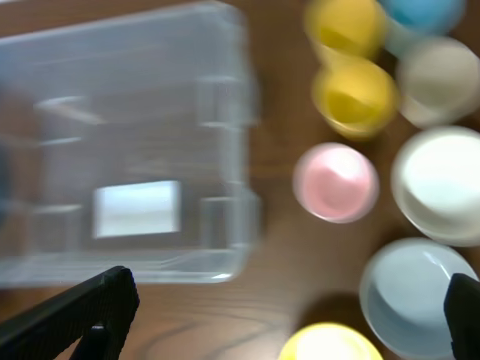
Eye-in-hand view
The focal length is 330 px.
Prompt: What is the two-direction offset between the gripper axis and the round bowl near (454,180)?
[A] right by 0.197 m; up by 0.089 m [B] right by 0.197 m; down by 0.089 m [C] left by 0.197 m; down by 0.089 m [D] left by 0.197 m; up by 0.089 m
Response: B

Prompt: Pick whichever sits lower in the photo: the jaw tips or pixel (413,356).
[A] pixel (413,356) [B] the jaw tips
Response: A

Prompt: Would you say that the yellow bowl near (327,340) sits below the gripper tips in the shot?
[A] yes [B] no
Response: A

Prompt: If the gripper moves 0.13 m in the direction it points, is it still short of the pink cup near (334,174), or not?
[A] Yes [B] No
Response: A

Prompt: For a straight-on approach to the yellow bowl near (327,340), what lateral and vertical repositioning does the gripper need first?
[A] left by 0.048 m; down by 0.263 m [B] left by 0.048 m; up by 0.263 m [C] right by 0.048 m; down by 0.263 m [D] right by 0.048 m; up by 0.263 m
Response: C

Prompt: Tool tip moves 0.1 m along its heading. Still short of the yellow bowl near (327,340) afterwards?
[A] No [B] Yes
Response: B

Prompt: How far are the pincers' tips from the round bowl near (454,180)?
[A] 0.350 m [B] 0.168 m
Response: A

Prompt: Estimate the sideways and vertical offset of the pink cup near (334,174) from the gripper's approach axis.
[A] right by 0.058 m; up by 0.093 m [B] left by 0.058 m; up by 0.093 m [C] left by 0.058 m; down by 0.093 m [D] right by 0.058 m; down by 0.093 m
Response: D

